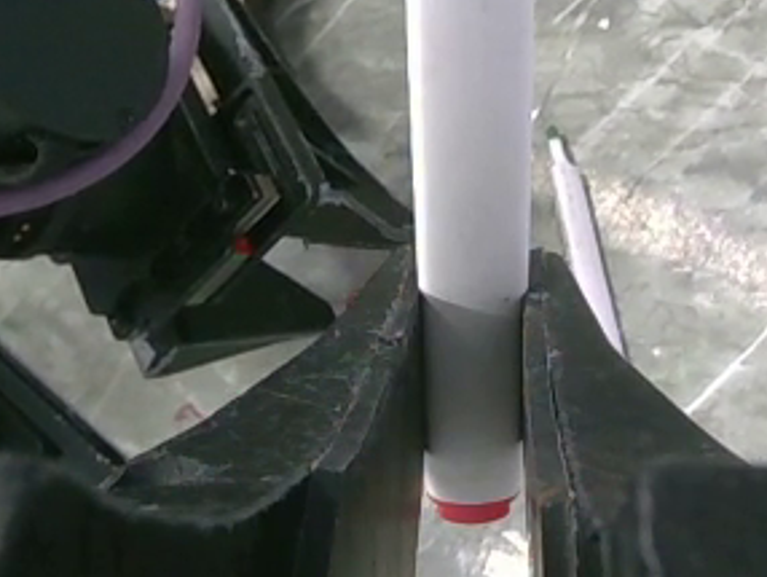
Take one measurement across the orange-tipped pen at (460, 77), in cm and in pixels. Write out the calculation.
Real size ≈ 1.3 cm
Endpoints: (408, 77), (532, 77)
Size in pixels = 532 - 408 = 124 px
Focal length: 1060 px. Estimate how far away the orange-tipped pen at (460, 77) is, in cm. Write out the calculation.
Distance = focal length · real size / size in pixels = 1060 · 1.3 / 124 = 11.1 cm
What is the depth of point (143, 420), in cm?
47.0
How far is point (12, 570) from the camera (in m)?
0.032
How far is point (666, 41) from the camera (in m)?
0.410
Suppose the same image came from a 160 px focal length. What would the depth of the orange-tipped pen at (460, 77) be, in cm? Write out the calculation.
Distance = focal length · real size / size in pixels = 160 · 1.3 / 124 = 1.7 cm
